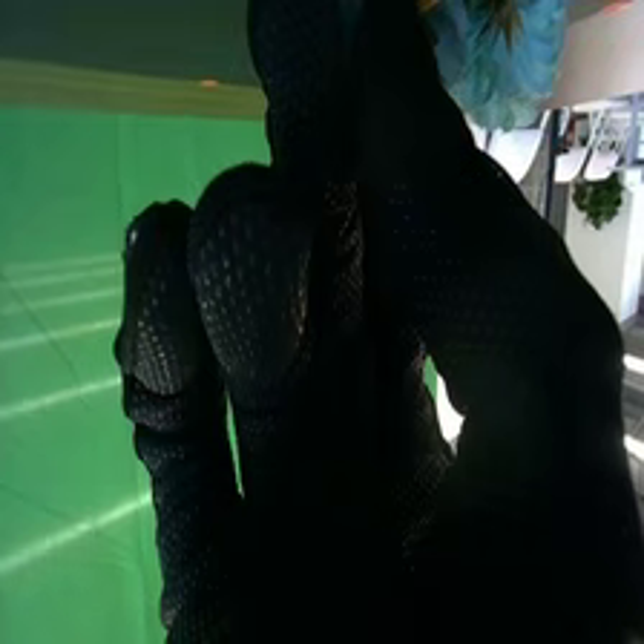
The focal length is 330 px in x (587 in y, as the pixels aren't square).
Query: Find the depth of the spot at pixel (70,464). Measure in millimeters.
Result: 618
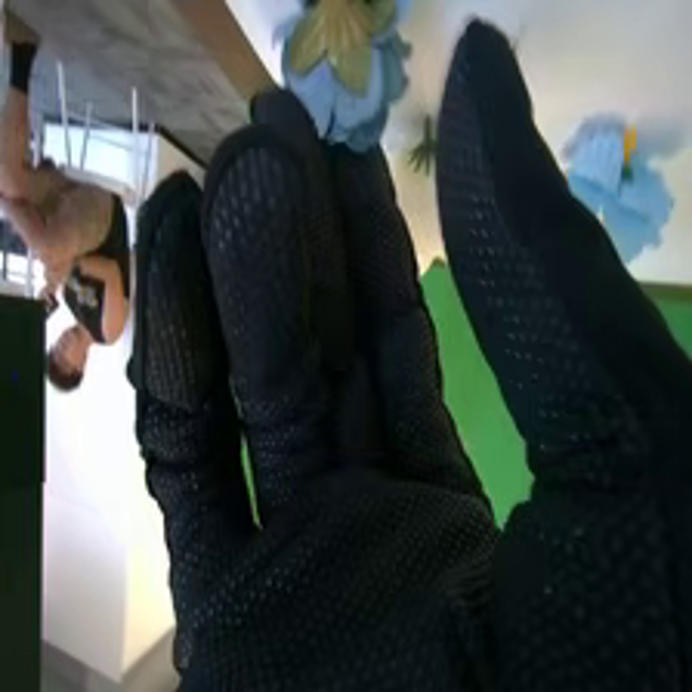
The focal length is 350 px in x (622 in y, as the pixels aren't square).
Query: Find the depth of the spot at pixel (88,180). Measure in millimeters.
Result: 2150
